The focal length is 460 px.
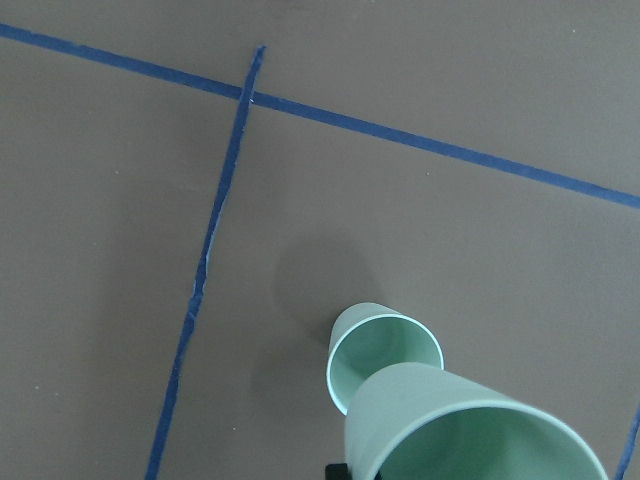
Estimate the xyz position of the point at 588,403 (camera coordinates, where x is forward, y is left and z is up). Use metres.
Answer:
(0.401, -0.233, -0.140)

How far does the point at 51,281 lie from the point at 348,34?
30.4 cm

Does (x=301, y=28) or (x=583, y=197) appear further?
(x=583, y=197)

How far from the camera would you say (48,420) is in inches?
14.74

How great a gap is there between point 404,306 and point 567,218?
0.506ft

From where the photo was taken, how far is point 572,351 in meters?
0.396

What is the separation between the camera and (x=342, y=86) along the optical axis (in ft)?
1.198

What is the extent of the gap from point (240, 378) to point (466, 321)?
0.193m

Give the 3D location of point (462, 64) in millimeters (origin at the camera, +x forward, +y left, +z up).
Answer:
(369, -113, 141)

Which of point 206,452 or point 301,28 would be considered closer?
point 301,28

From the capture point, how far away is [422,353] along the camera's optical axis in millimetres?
358

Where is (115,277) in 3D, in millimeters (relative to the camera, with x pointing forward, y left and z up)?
(369, 163, -28)

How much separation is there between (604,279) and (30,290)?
47.1 cm

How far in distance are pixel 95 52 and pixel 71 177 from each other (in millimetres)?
97

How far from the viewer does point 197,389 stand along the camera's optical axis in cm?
37.9

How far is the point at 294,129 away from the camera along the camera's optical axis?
0.366 metres

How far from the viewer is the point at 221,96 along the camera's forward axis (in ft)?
1.184

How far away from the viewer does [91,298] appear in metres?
0.369

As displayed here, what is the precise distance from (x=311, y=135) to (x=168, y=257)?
0.149m

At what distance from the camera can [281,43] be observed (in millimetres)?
360
